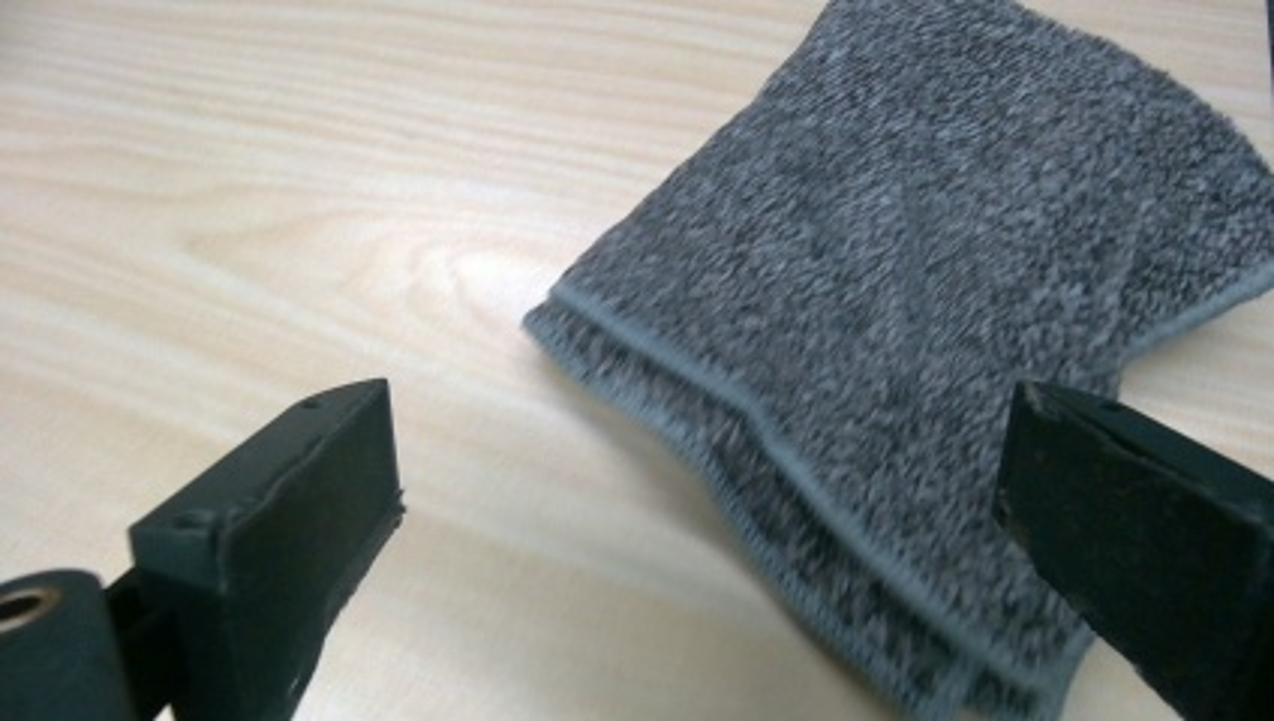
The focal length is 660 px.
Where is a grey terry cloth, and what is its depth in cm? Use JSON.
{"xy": [972, 214], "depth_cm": 15.5}
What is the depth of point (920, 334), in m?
0.145
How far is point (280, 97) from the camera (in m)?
0.229
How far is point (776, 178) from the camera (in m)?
0.170
